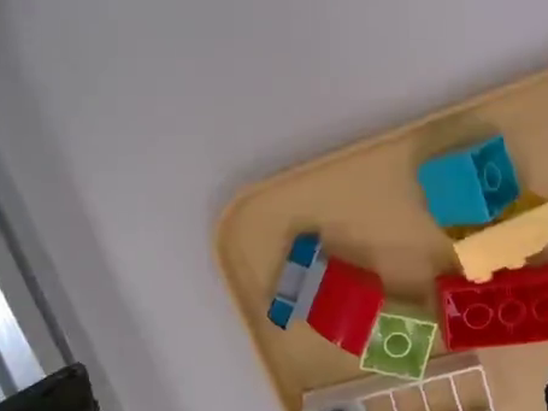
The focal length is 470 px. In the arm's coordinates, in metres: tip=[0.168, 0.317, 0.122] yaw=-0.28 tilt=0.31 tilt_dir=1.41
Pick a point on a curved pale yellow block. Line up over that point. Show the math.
Curved pale yellow block: at (520, 233)
Spot straight below the gripper: (334, 237)
Gap right in the image ≈ 0.085 m
Gap up in the image ≈ 0.008 m
Image right, in the arm's axes = (cos(yaw), sin(yaw)) = (cos(-0.28), sin(-0.28)) = (0.961, -0.276)
Image up, in the arm's axes = (-sin(yaw), cos(yaw)) = (0.276, 0.961)
Move = gap right · image right + gap up · image up = 0.085 · (0.961, -0.276) + 0.008 · (0.276, 0.961) = (0.084, -0.016) m
Target = tip + move = (0.168, 0.317) + (0.084, -0.016) = (0.252, 0.301) m
Distance to move = √(0.084² + (-0.016)²) = 0.086 m
Already lined up (within 0.02 m)? 0.086 ≥ 0.02, so no
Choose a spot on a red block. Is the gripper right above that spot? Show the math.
Red block: at (531, 303)
Spot straight below the gripper: (334, 237)
Gap right in the image ≈ 0.098 m
Gap up in the image ≈ -0.029 m
Image right, in the arm's axes = (cos(yaw), sin(yaw)) = (cos(-0.28), sin(-0.28)) = (0.961, -0.276)
Image up, in the arm's axes = (-sin(yaw), cos(yaw)) = (0.276, 0.961)
Move = gap right · image right + gap up · image up = 0.098 · (0.961, -0.276) + (-0.029) · (0.276, 0.961) = (0.086, -0.055) m
Target = tip + move = (0.168, 0.317) + (0.086, -0.055) = (0.254, 0.262) m
Distance to move = √(0.086² + (-0.055)²) = 0.102 m
Lined up (within 0.02 m)? 0.102 ≥ 0.02, so no
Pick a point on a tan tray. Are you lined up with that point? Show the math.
Tan tray: at (357, 194)
Spot straight below the gripper: (334, 237)
Gap right in the image ≈ 0.012 m
Gap up in the image ≈ 0.022 m
Image right, in the arm's axes = (cos(yaw), sin(yaw)) = (cos(-0.28), sin(-0.28)) = (0.961, -0.276)
Image up, in the arm's axes = (-sin(yaw), cos(yaw)) = (0.276, 0.961)
Move = gap right · image right + gap up · image up = 0.012 · (0.961, -0.276) + 0.022 · (0.276, 0.961) = (0.018, 0.018) m
Target = tip + move = (0.168, 0.317) + (0.018, 0.018) = (0.186, 0.335) m
Distance to move = √(0.018² + 0.018²) = 0.025 m
Lined up (within 0.02 m)? 0.025 ≥ 0.02, so no
